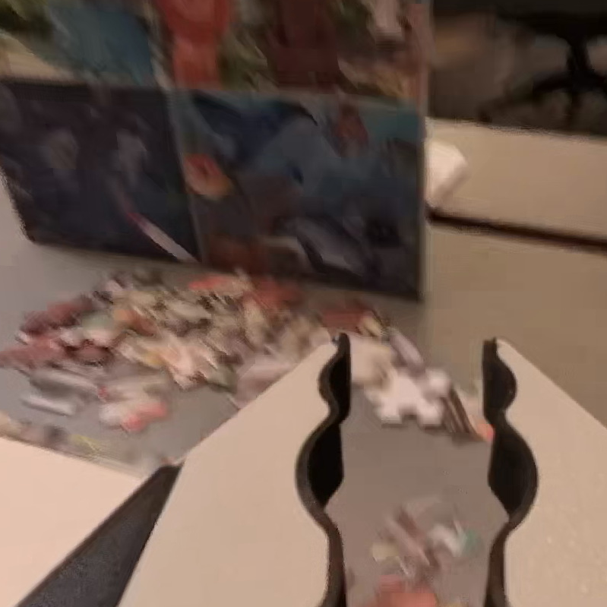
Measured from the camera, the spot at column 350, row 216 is 366 mm away.
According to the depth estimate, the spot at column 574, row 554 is 69 mm from the camera.
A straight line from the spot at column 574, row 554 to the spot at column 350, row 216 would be 306 mm long.
